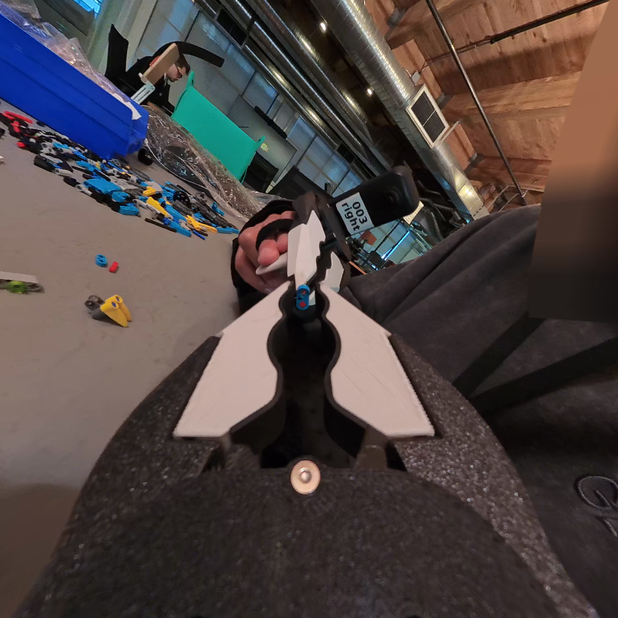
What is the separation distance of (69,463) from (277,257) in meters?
0.165

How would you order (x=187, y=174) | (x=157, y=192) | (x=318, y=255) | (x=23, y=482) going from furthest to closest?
(x=187, y=174)
(x=157, y=192)
(x=318, y=255)
(x=23, y=482)

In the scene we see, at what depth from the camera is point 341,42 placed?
3.110 meters

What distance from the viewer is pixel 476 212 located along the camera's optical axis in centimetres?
452.7

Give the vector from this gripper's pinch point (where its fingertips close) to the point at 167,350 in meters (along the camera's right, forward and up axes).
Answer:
(-0.116, 0.060, -0.049)

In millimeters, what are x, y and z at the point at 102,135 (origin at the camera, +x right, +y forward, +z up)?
(-353, 443, 296)

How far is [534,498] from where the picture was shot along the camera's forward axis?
172 millimetres

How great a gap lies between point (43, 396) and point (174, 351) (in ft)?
0.283

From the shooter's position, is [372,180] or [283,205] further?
[283,205]

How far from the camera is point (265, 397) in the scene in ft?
0.235

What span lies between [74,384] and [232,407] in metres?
0.140

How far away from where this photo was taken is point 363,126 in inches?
196.30

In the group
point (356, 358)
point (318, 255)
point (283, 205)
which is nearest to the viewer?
point (356, 358)

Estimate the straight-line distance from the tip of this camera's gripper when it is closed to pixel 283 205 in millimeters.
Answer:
179

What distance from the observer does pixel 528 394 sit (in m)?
0.207

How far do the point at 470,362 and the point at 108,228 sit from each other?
0.417 meters

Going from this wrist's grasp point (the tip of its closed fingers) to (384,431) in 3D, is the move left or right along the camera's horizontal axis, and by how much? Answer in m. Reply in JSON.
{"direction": "right", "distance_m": 0.019}

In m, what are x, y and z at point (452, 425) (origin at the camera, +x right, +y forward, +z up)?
(0.036, 0.065, -0.029)

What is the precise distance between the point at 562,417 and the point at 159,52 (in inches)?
75.68

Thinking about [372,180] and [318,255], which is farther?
[372,180]

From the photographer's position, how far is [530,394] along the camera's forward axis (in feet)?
0.679

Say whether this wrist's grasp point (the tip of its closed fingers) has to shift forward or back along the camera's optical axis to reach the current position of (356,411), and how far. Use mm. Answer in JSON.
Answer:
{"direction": "back", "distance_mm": 84}

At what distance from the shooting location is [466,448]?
0.060 m

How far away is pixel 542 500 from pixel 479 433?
0.179 meters

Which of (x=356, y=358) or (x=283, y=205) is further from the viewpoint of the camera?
(x=283, y=205)

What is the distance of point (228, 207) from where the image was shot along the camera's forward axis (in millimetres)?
799

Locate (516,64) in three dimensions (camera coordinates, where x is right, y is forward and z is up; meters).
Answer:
(2.295, 2.873, 2.706)
